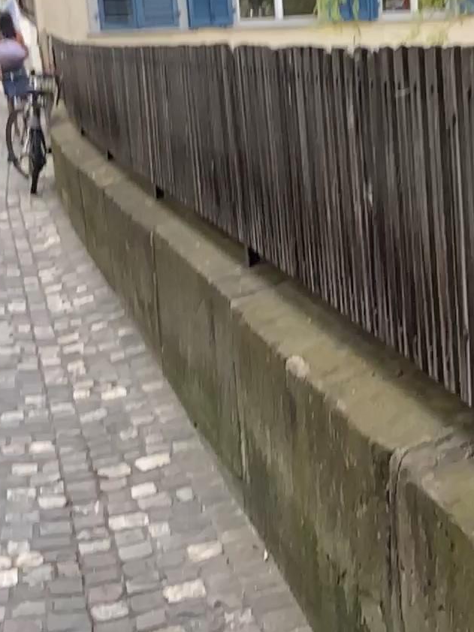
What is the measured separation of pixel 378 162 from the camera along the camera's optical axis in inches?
90.4

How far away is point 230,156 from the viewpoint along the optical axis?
3.59m

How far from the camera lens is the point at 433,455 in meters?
2.03

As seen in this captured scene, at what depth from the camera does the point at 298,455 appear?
2742mm

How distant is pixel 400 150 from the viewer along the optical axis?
2.17 m

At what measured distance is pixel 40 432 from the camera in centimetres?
442

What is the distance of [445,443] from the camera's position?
6.78ft

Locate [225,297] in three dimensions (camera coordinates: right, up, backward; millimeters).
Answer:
(-32, 55, -3601)

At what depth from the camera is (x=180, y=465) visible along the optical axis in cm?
398

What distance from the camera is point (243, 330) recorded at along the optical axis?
3313mm
